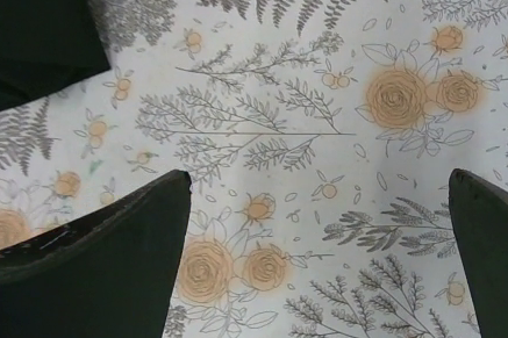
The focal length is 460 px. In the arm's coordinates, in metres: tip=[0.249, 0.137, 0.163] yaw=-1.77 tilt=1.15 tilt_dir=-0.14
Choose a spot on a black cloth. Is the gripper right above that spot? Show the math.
Black cloth: pixel (22, 40)
Where the gripper would land: (349, 218)
Gap right in the image ≈ -0.220 m
Gap up in the image ≈ 0.120 m
Image right, in the arm's axes = (cos(yaw), sin(yaw)) = (cos(-1.77), sin(-1.77)) = (-0.198, -0.980)
Image up, in the arm's axes = (-sin(yaw), cos(yaw)) = (0.980, -0.198)
Move = gap right × image right + gap up × image up = -0.220 × (-0.198, -0.980) + 0.120 × (0.980, -0.198) = (0.161, 0.192) m
Target = tip + move = (0.249, 0.137) + (0.161, 0.192) = (0.410, 0.329) m
Length of the move = √(0.161² + 0.192²) = 0.251 m
Lined up (within 0.02 m)? 0.251 ≥ 0.02, so no
